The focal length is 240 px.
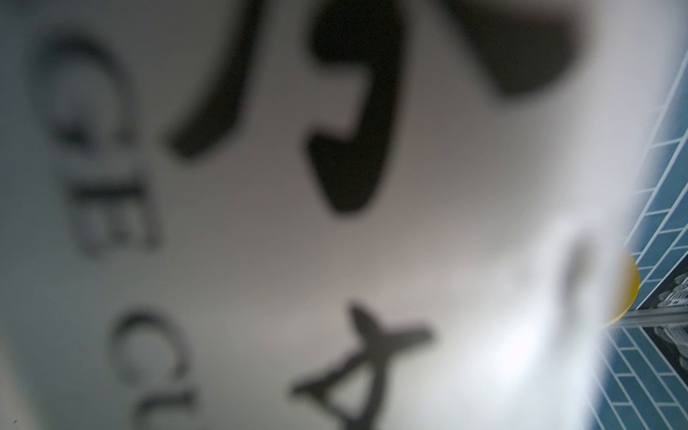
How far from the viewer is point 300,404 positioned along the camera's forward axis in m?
0.049

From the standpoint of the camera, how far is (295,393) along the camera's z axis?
0.161ft

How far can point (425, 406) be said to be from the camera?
0.165 feet
